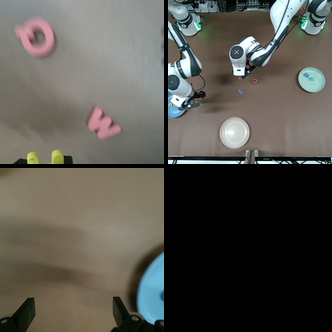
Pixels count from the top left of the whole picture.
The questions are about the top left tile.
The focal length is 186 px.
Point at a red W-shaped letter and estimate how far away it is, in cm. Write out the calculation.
Position in the image: (103, 124)
Edges: (90, 114), (113, 135)
Span in the image = √((113 − 90)² + (135 − 114)²) = 31 px
True span ≈ 3.4 cm
Depth = focal length × true span / span in the image = 186 × 3.4 / 31 = 20.4 cm
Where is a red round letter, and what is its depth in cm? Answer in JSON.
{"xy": [37, 36], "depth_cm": 18.5}
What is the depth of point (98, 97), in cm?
19.6
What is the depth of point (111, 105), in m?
0.197
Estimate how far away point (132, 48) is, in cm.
17.7
